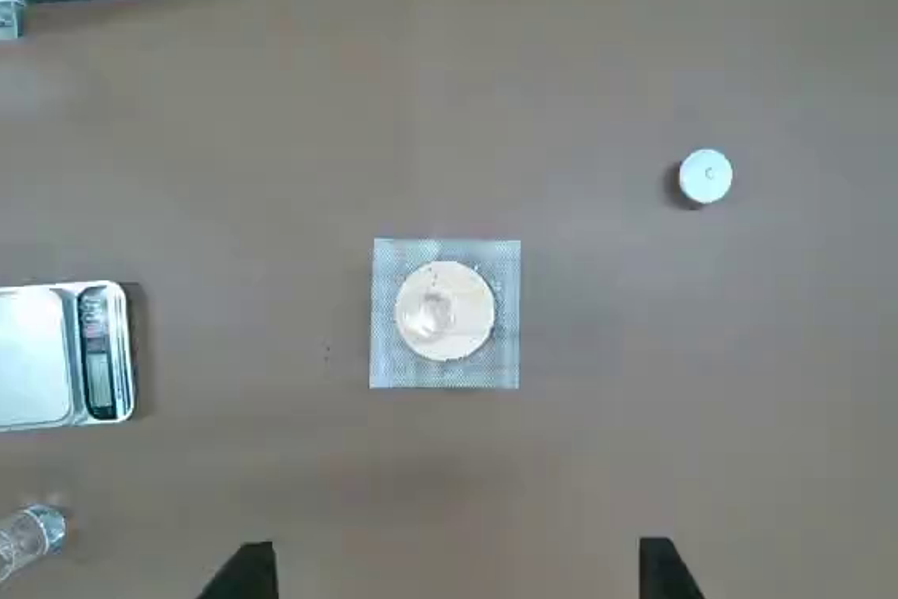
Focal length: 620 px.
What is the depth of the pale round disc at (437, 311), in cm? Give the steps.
Actual span: about 8.2 cm
Edge pixels: (395, 311), (494, 311)
Span in pixels = 494 - 395 = 99 px
Distance = focal length * actual span / span in pixels = 620 * 8.2 / 99 = 51.4 cm
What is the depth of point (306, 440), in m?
0.653
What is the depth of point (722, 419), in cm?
63.6
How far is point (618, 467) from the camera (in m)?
0.642
